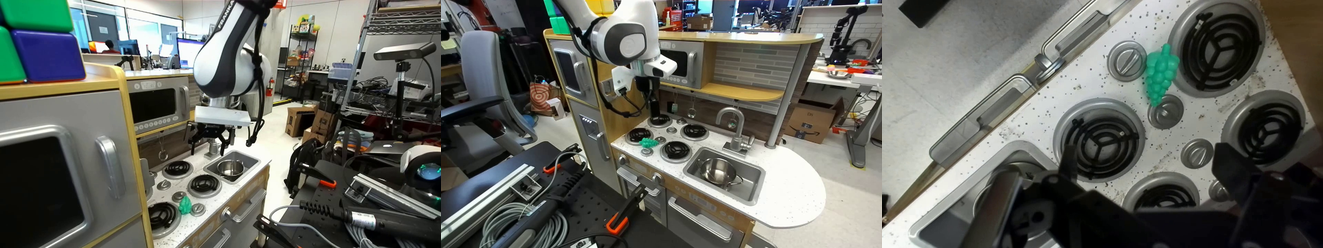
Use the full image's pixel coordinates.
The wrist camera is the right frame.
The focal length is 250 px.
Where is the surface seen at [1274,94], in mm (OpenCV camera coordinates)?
(256, -44, 377)

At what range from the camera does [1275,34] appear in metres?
0.350

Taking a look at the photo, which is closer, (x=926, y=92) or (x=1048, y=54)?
(x=1048, y=54)

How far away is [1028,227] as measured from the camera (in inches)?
3.90

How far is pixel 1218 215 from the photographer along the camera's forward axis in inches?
3.47

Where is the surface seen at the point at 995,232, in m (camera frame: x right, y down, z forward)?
(-0.033, 0.033, 0.077)

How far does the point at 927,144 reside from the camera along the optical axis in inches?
37.29

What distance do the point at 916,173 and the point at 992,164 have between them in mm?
842

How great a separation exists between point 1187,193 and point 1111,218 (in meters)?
0.370

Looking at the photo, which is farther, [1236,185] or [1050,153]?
[1050,153]

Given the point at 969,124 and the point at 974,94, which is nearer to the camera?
the point at 969,124

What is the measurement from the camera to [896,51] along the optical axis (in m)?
0.791

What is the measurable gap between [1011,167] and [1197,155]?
0.295m

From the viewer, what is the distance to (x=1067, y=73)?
333 millimetres

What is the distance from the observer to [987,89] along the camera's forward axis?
90.2 centimetres

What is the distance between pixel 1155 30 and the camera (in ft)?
1.087

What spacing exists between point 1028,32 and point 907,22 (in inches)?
13.84
